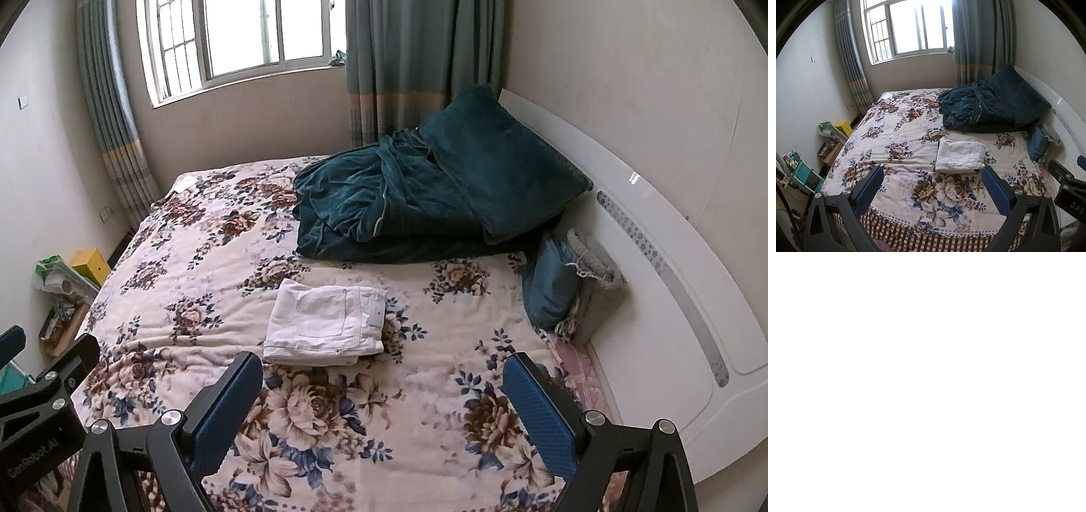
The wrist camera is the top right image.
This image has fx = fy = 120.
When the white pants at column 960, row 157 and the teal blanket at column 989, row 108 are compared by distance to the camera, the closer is the white pants.
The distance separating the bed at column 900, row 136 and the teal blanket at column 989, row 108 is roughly 75 cm.
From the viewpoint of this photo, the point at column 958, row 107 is 102 cm away.
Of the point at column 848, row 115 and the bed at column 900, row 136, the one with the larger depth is the point at column 848, row 115.
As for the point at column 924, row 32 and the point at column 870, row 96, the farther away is the point at column 870, row 96.
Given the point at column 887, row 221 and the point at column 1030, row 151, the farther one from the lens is the point at column 1030, row 151.
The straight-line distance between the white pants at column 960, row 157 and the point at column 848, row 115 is 215 cm.
